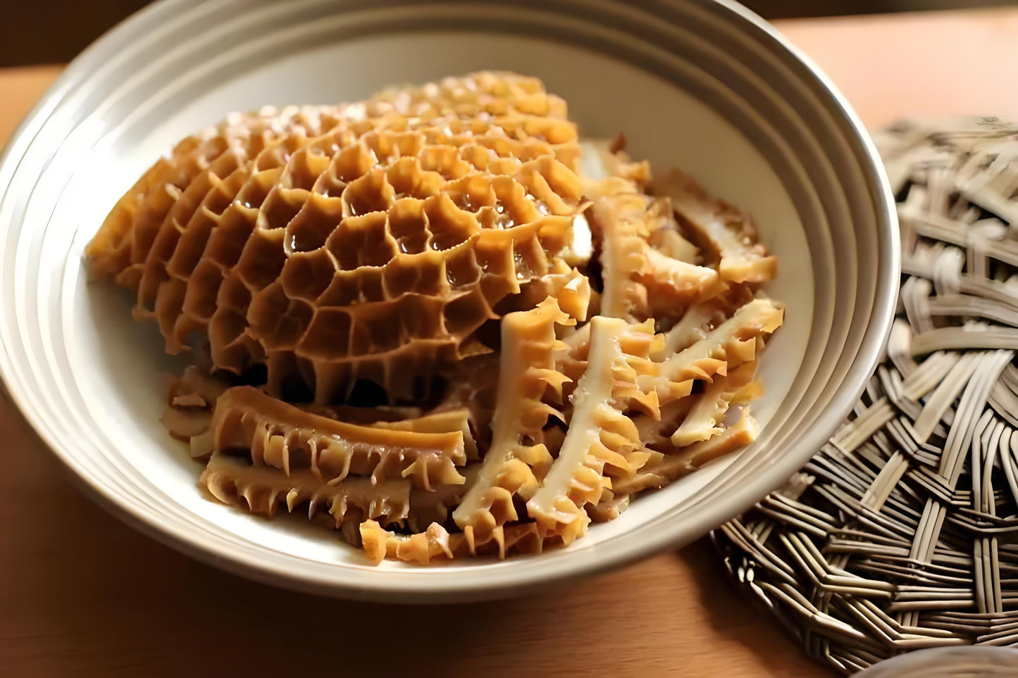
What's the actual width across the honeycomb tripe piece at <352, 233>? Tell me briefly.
Maybe 2.6 in.
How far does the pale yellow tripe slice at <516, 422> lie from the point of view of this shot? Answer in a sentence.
The pale yellow tripe slice at <516, 422> sits about 10.0 in away.
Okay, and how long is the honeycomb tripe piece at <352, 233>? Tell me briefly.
Looks like 4.4 in.
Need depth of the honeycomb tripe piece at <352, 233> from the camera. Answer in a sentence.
That's 10.2 in.
